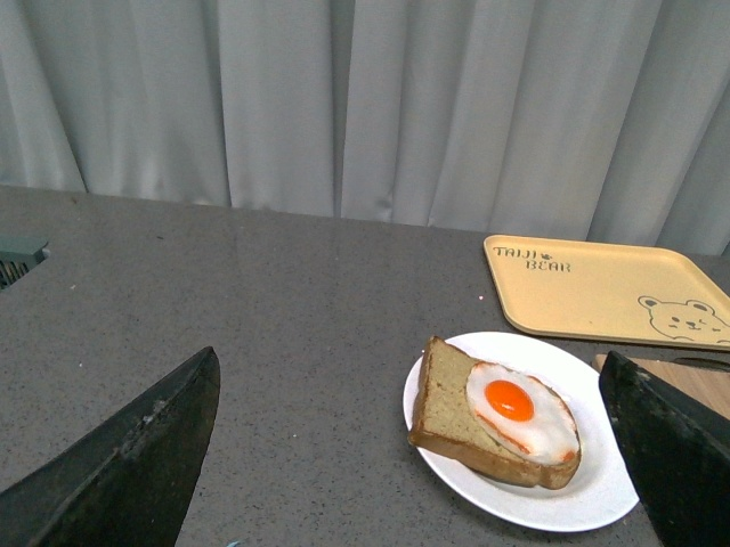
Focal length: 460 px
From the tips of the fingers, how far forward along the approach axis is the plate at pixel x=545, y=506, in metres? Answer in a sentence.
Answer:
The fingertips would draw level with the plate at pixel x=545, y=506 after a forward move of 0.13m.
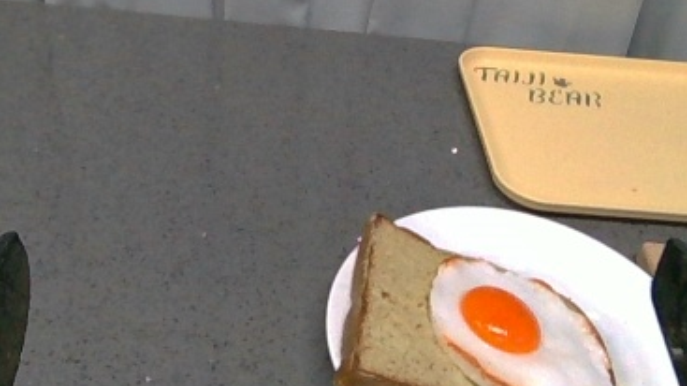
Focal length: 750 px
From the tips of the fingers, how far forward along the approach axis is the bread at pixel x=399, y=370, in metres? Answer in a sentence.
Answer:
The fingertips would draw level with the bread at pixel x=399, y=370 after a forward move of 0.16m.
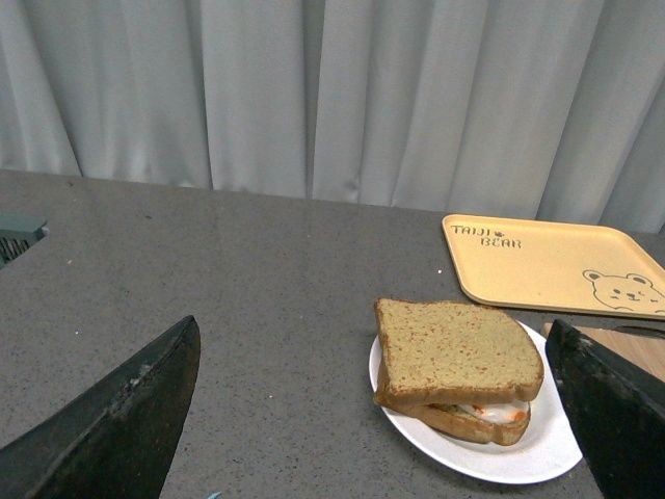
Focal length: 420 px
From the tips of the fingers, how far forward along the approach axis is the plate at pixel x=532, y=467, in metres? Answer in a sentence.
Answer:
The fingertips would draw level with the plate at pixel x=532, y=467 after a forward move of 0.12m.
